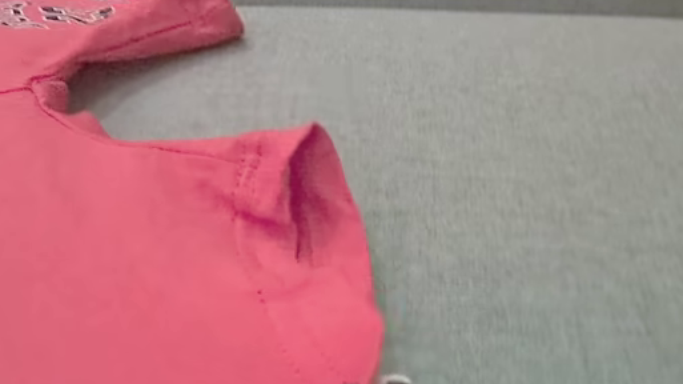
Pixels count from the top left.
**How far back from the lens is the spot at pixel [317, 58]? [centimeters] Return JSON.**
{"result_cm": 28.0}

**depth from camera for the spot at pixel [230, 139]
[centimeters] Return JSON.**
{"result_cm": 21.0}

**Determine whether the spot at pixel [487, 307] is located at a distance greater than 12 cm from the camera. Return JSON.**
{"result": true}

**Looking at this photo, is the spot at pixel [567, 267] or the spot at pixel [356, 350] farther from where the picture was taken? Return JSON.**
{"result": "spot at pixel [567, 267]"}

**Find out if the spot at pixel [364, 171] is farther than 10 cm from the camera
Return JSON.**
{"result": true}

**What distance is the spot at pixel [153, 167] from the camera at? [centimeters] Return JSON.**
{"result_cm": 20.8}

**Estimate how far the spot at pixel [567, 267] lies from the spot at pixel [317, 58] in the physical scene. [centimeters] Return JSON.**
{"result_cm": 13.6}

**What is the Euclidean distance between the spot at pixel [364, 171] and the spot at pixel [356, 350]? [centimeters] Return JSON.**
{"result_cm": 8.0}

